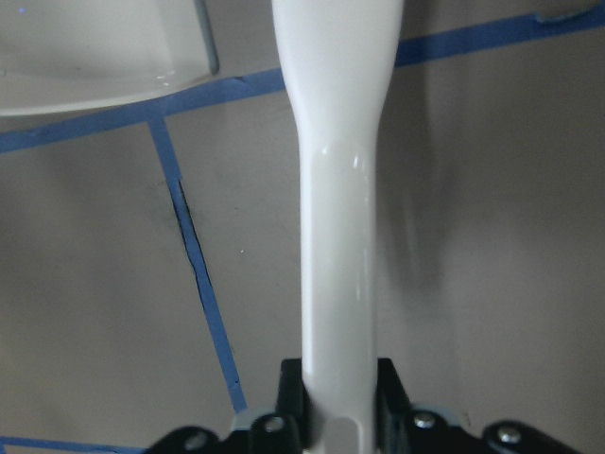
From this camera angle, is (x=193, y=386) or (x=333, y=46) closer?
(x=333, y=46)

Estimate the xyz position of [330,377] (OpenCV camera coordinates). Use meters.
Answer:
(0.008, 0.045, 0.133)

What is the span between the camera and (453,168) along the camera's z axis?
0.20m

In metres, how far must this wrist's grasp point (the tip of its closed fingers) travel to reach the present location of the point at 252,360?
0.11

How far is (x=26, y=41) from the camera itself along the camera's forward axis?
0.22 metres

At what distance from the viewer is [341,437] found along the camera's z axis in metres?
0.13

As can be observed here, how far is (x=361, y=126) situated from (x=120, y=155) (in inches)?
6.01

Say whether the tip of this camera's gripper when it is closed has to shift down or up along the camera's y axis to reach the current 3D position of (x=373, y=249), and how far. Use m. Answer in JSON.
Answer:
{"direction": "up", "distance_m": 0.051}

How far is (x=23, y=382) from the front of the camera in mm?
323

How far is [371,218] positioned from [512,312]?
122mm

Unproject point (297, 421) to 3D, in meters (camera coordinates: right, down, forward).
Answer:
(-0.002, 0.054, 0.122)

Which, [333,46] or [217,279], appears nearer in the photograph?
[333,46]

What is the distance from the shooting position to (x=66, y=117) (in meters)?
0.23

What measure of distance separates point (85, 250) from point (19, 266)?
0.183 ft

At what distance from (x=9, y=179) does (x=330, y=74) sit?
220 mm

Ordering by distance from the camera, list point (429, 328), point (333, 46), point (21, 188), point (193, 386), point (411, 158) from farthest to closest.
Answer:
point (193, 386) > point (21, 188) > point (429, 328) > point (411, 158) > point (333, 46)

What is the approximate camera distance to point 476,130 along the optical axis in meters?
0.19

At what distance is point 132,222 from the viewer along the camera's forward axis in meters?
0.25

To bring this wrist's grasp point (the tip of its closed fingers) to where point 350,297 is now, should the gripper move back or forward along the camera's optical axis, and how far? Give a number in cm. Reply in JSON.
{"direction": "back", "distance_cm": 2.8}

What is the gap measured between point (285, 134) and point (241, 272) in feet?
0.27

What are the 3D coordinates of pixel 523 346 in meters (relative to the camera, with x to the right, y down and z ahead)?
(0.110, 0.059, 0.219)

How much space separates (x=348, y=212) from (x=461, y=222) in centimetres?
9.3

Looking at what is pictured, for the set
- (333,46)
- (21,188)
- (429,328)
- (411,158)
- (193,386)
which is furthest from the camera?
(193,386)

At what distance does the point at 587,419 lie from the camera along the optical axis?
225mm

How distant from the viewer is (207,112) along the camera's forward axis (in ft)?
0.70

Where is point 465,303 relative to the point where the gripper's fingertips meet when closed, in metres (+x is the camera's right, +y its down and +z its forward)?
(0.068, -0.021, 0.057)
